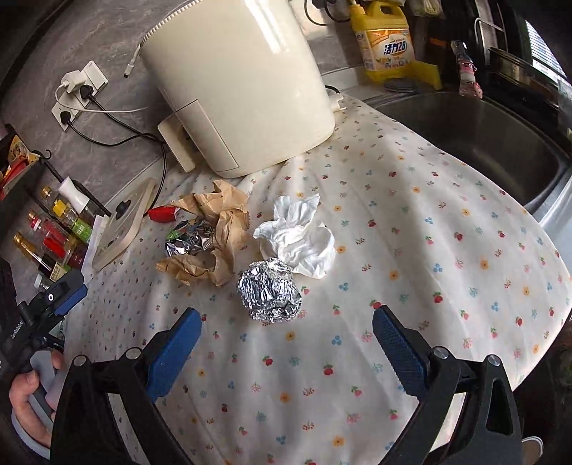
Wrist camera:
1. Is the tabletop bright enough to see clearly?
Yes, it's well lit
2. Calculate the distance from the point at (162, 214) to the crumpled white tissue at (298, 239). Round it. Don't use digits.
twenty-four centimetres
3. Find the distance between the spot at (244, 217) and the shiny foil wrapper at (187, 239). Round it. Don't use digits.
six centimetres
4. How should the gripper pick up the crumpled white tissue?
Pinch it gently so it doesn't tear
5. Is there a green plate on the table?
No, there isn't
